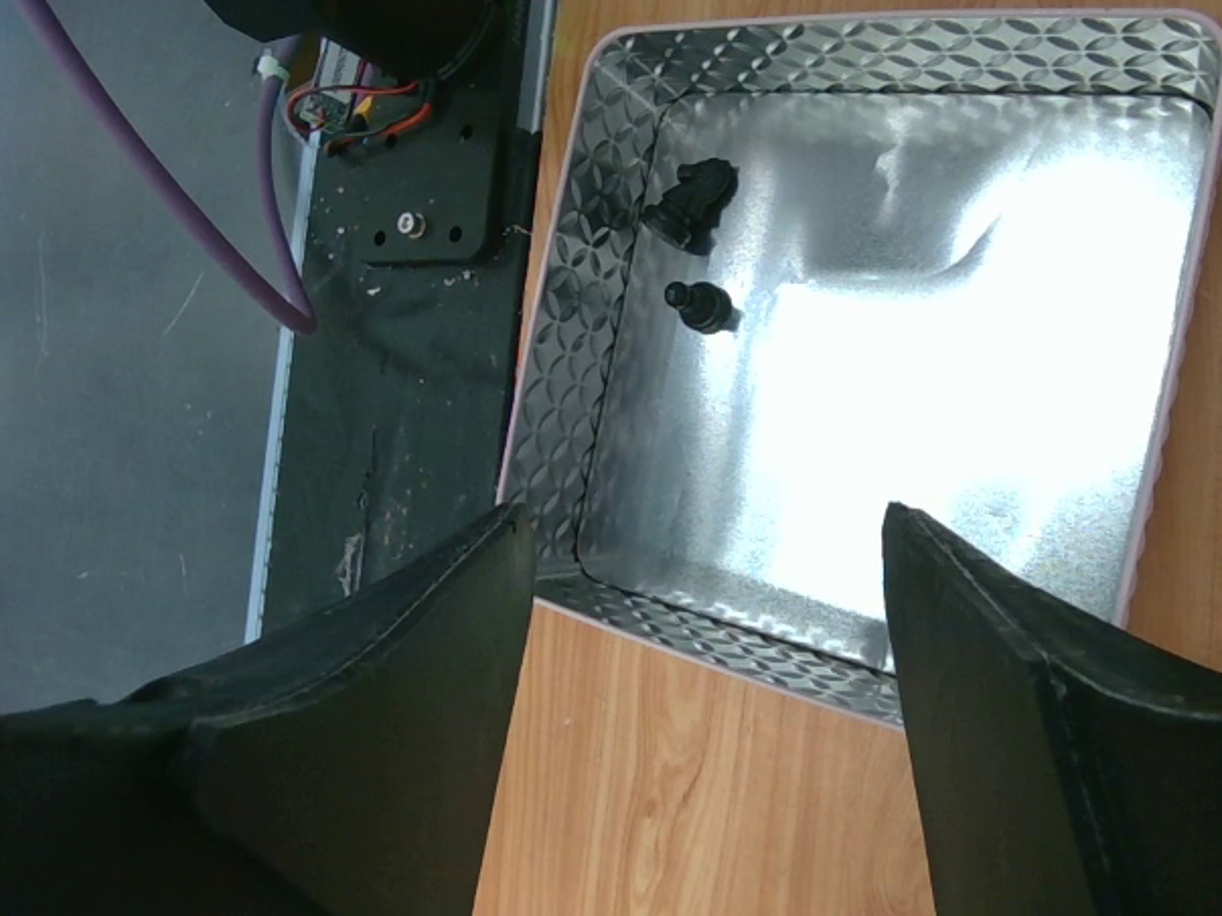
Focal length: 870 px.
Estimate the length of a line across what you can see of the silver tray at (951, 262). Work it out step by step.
Real size ≈ 17.8 cm
Edge pixels: (784, 687), (922, 16)
Apparent size = √((922 - 784)² + (687 - 16)²) = 685 px
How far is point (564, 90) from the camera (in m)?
0.327
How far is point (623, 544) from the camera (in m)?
0.294
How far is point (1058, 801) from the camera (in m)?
0.071
